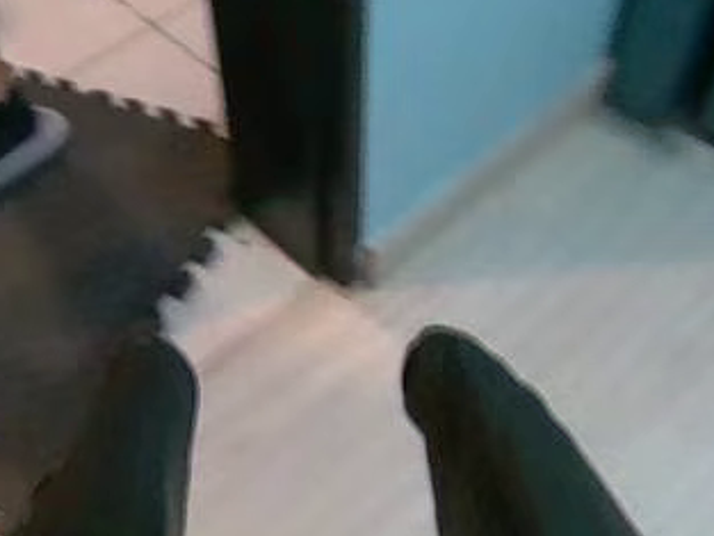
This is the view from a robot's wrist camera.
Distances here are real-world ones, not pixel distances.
Question: how far between point (x=393, y=254) and point (x=329, y=420)
A rough figure will do.
Answer: 190 mm.

Question: how far between point (x=575, y=295) and point (x=217, y=313)
A rough figure will do.
Answer: 372 mm.

Question: how far between point (x=623, y=313) and point (x=315, y=432)
A rough figure will do.
Answer: 341 mm.

Question: Estimate the camera's range to point (x=315, y=432). A rough figure will do.
Answer: 898 mm.

Question: How far is point (x=621, y=42) from me, looking through this camera? A rough figure will do.
Answer: 1092 mm.

Question: is point (x=623, y=313) closer than 2000 mm to the camera
Write 1 for yes and 0 for no.
Answer: 1

Question: What is the depth value of point (x=329, y=420)? A rough figure will do.
Answer: 905 mm.

Question: How far is point (x=217, y=313) from where the picture was taken? A rough figure will do.
Answer: 969 mm.

